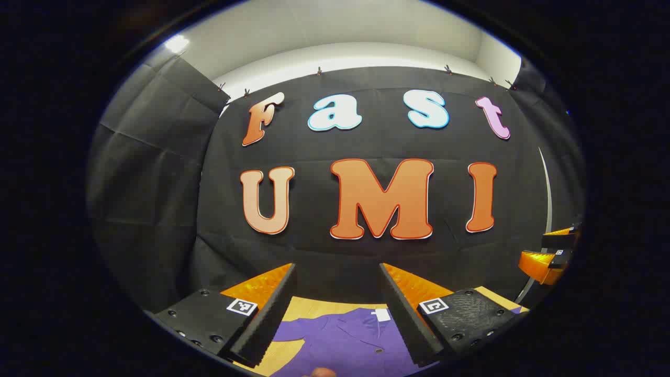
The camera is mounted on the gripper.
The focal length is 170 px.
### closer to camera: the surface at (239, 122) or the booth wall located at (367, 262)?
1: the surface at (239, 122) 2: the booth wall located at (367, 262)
2

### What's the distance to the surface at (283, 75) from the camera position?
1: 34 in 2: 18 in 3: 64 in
1

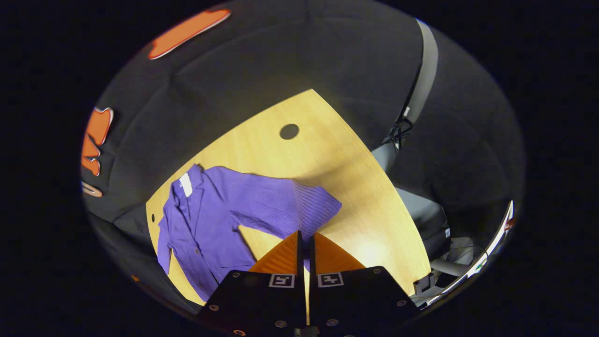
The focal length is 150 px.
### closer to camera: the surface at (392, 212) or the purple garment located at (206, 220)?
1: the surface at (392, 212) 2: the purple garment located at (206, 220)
1

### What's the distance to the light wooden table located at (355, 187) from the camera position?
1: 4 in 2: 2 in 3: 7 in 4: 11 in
4

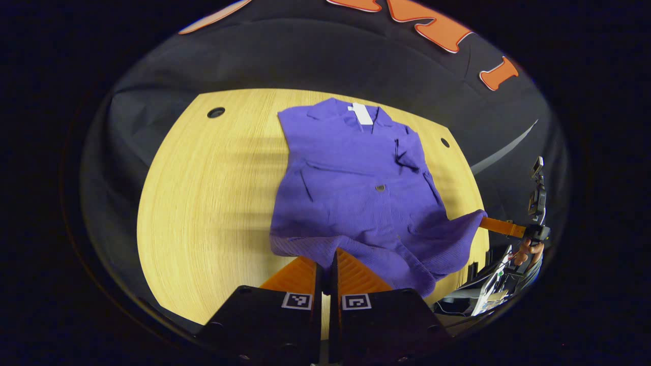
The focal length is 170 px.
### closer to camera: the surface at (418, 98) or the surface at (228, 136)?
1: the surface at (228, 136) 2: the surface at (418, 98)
1

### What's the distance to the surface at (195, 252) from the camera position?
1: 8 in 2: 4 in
1

